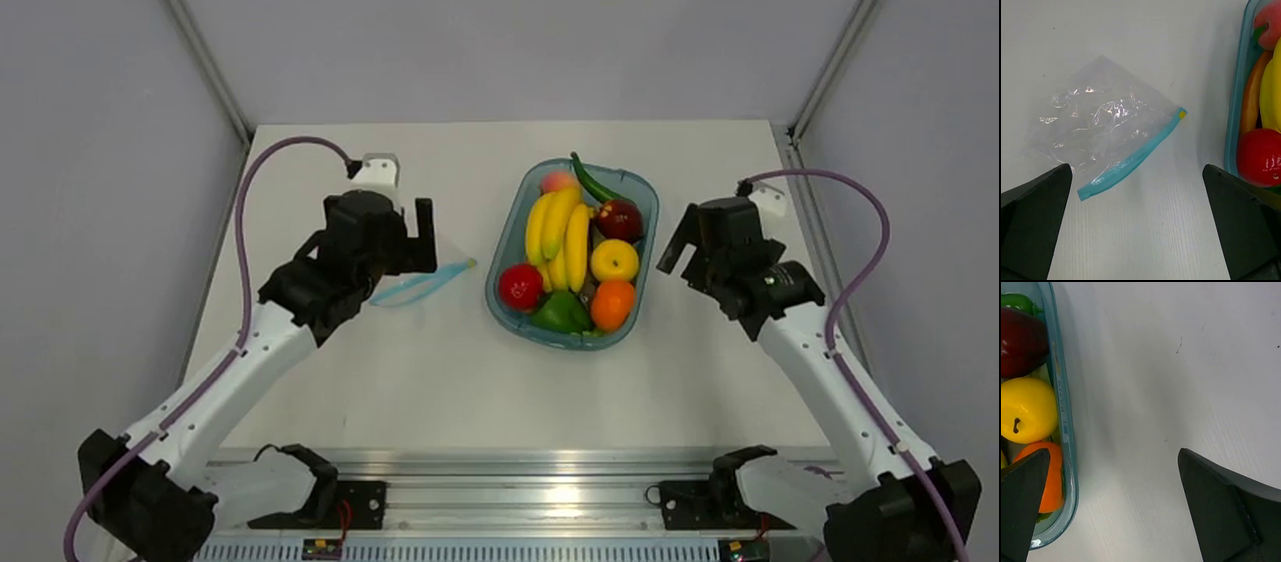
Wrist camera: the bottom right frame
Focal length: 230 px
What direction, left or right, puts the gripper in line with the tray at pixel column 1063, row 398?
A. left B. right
A. left
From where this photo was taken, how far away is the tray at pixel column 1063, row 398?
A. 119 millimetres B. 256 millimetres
B. 256 millimetres
